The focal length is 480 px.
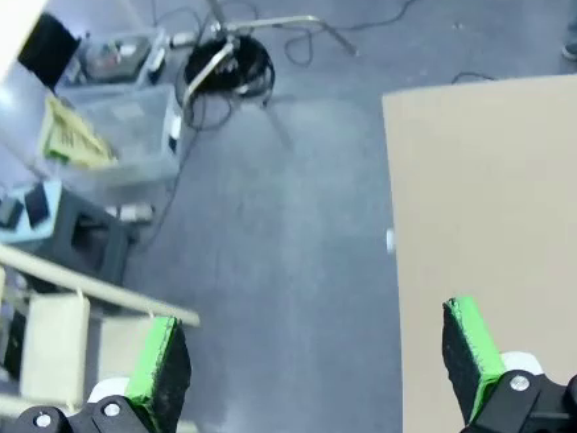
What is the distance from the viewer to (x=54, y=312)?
3.929 ft

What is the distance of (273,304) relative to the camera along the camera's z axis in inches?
58.44

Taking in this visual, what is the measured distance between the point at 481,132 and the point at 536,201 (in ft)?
0.40

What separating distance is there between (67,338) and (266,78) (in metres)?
1.27

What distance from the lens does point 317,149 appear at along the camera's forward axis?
169.8 centimetres

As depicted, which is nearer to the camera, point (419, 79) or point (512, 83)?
point (512, 83)

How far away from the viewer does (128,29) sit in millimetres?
2411

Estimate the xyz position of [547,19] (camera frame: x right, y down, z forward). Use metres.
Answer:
(1.089, -0.814, 1.685)

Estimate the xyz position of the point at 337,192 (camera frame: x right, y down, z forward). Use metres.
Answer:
(0.164, -0.081, 1.601)

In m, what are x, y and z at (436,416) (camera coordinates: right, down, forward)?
(0.155, 0.213, 0.462)

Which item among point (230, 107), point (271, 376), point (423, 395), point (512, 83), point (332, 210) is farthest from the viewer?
point (230, 107)

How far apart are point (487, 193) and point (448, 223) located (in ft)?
0.21

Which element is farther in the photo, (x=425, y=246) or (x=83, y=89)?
(x=83, y=89)

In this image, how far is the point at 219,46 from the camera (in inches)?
76.34

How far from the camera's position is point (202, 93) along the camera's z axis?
198.2 centimetres

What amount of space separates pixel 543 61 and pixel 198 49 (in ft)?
4.82

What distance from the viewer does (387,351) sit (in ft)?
4.36

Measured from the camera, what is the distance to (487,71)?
1.65 m

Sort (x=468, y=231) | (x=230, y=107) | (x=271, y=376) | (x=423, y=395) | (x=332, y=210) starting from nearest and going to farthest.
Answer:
(x=423, y=395)
(x=468, y=231)
(x=271, y=376)
(x=332, y=210)
(x=230, y=107)

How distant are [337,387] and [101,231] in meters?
0.99

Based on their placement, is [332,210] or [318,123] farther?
[318,123]

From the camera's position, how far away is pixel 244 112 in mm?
1873

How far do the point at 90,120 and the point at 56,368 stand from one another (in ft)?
3.82
